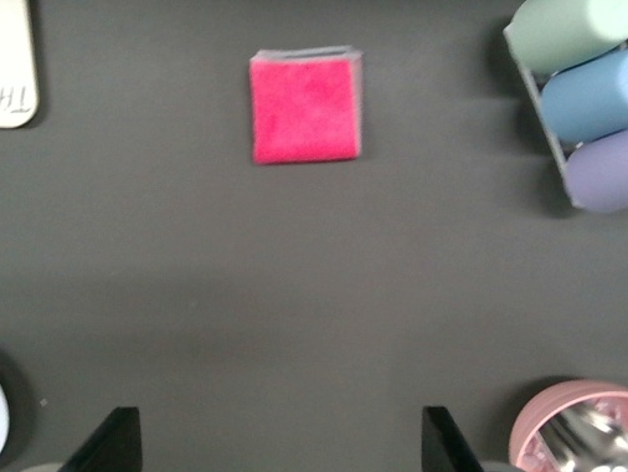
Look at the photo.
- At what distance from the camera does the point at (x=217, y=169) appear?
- 0.569 metres
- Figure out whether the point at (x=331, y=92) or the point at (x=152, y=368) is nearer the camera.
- the point at (x=331, y=92)
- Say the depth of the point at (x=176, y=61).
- 0.546 metres
